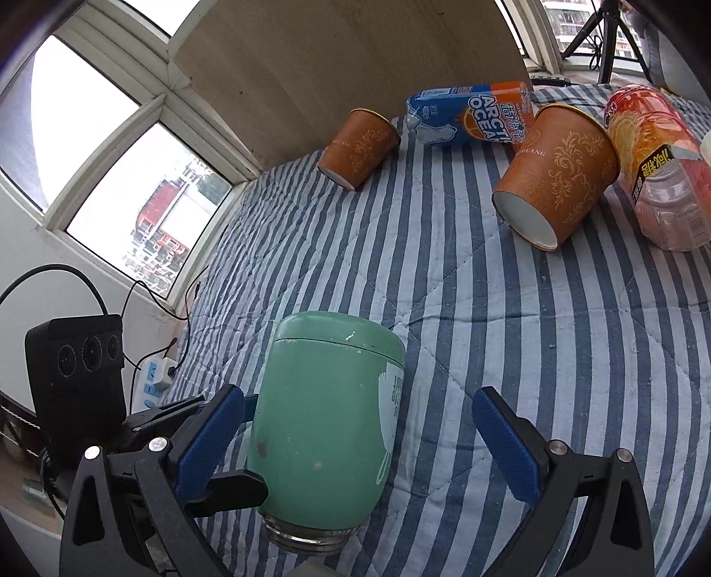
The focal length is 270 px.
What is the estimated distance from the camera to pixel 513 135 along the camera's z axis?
17.5cm

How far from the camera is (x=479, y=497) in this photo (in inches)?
4.13

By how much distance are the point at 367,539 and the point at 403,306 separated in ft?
0.522

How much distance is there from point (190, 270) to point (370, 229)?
471 mm

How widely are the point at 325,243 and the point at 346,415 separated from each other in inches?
8.15

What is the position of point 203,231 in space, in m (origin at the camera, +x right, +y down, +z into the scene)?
(-0.375, -0.186, 0.581)

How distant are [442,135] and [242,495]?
307mm

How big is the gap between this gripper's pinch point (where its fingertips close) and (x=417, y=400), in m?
0.045

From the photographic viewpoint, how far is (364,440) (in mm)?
110

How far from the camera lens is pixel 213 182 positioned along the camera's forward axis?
59.4cm

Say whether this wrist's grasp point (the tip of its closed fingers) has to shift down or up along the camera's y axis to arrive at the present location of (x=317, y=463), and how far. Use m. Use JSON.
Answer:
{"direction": "down", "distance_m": 0.028}

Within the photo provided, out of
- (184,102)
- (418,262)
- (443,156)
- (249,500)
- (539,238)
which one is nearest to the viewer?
(249,500)

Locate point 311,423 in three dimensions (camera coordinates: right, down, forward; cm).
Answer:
(-1.9, 4.9, 10.8)

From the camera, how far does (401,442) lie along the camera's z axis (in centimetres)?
14.4

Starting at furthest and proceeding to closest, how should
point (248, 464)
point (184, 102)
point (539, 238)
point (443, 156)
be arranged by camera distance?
point (184, 102)
point (443, 156)
point (539, 238)
point (248, 464)

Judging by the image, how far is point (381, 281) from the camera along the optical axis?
21.1cm

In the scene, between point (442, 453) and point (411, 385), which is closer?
point (442, 453)

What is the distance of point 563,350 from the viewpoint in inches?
4.55

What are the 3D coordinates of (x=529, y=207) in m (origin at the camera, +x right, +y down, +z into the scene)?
(0.093, -0.054, 0.119)

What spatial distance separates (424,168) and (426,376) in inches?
8.04

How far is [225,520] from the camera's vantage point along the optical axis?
176mm

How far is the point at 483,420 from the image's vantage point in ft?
0.307

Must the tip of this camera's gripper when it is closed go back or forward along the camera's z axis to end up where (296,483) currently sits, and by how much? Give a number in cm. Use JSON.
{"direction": "back", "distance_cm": 3.3}

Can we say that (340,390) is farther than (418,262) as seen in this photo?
No

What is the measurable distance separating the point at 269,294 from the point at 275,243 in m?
0.089

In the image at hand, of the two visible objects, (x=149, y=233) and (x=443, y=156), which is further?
(x=149, y=233)

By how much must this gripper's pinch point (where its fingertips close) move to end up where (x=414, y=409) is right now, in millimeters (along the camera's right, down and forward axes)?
(33, 23, 21)
